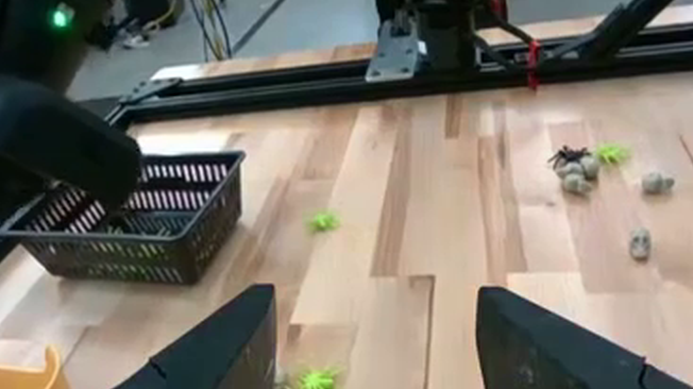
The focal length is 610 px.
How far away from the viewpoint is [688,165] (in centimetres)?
45.0

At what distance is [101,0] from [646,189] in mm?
366

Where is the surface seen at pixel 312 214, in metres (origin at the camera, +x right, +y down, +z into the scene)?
(-0.027, 0.016, 0.480)

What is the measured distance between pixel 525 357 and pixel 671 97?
1.739ft

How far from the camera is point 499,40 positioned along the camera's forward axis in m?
0.691

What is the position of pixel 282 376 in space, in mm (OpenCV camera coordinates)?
(-37, 103, 342)

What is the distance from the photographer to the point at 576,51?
0.591 m

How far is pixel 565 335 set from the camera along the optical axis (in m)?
0.085

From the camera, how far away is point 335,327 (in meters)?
0.369

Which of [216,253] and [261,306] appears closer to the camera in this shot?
[261,306]

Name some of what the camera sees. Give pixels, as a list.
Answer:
- black mesh tray (138, 219)

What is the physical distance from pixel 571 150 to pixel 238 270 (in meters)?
0.277

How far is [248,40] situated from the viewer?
334.1 centimetres

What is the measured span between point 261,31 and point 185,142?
3037 mm

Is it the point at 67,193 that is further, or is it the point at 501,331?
the point at 67,193

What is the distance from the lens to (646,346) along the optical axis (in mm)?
320

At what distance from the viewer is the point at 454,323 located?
1.169ft

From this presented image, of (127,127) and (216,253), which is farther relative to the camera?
(127,127)
